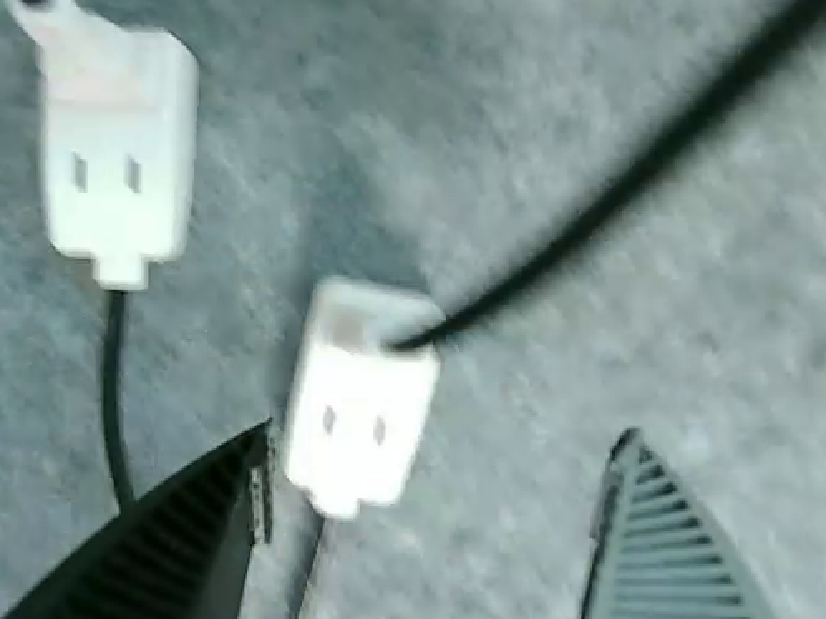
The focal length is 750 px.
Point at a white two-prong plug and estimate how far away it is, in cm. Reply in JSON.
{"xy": [120, 95], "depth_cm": 19.6}
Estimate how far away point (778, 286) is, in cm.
18.1
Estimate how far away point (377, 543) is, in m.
0.208
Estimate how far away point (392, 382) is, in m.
0.186
